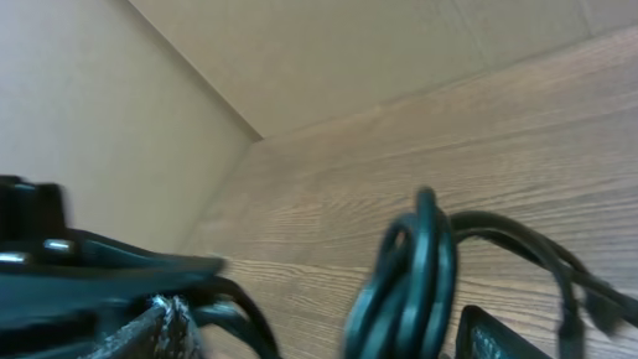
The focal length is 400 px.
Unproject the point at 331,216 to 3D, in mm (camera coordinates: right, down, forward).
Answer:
(21, 61, 668)

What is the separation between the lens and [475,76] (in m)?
0.66

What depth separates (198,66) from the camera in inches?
40.06

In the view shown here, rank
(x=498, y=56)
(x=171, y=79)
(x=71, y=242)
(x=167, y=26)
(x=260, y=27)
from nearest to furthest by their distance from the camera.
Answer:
(x=71, y=242) < (x=498, y=56) < (x=260, y=27) < (x=167, y=26) < (x=171, y=79)

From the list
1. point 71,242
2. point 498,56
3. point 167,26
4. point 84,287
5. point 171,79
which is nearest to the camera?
point 84,287

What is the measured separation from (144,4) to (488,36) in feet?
2.51

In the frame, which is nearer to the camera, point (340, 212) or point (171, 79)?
point (340, 212)

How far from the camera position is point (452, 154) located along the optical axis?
22.37 inches

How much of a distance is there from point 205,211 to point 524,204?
824mm

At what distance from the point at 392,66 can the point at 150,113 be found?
2.011 feet

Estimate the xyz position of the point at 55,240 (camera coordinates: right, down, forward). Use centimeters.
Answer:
(-9.6, 2.2, 14.8)

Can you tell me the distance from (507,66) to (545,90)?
11.0 centimetres

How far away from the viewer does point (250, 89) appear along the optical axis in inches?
38.88

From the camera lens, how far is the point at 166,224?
1002 millimetres

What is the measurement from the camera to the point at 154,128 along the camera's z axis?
1.00m

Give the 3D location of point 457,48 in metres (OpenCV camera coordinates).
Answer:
(0.226, -0.213, 0.646)

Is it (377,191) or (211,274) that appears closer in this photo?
(211,274)

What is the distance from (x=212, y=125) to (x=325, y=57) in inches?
17.76

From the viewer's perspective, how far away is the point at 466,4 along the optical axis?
0.58 meters

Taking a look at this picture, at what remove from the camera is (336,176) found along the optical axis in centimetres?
74.2

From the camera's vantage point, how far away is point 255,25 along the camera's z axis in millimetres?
813

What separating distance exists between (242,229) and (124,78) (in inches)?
18.65

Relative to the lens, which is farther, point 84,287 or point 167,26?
point 167,26
